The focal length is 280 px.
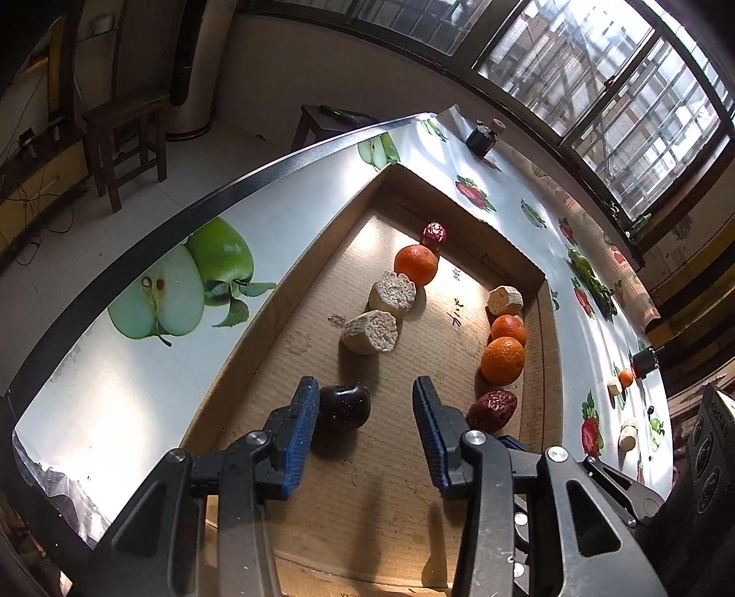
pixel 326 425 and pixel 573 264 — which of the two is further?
pixel 573 264

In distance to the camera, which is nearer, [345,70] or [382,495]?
[382,495]

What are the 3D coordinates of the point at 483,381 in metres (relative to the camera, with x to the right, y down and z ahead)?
(0.087, 0.053, 0.192)

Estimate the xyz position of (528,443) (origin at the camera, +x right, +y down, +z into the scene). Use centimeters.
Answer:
(12.4, 10.2, 17.3)

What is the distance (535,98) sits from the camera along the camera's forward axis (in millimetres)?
864

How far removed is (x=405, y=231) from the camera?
0.800 feet

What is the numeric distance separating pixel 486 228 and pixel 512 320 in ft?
0.320

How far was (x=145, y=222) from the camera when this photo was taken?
88.8 cm

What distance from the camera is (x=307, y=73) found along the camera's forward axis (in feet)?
3.469

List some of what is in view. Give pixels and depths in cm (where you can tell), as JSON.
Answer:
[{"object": "shallow cardboard tray", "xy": [285, 294], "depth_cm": 13.6}, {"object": "red date", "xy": [434, 234], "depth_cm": 22.9}, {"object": "small orange", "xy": [625, 377]}, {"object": "fruit-print cloth", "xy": [156, 294], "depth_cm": 11.6}, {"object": "dark plum", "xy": [343, 407], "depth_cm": 12.5}]

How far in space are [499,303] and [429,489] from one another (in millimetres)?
160

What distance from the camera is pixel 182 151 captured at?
116.3cm

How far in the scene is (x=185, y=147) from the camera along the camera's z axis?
118.7 centimetres

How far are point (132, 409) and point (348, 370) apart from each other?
11.9 centimetres

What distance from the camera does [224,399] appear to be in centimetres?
10.5

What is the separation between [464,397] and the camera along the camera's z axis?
178 millimetres

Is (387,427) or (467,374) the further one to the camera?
(467,374)

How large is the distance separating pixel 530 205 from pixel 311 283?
0.547 meters
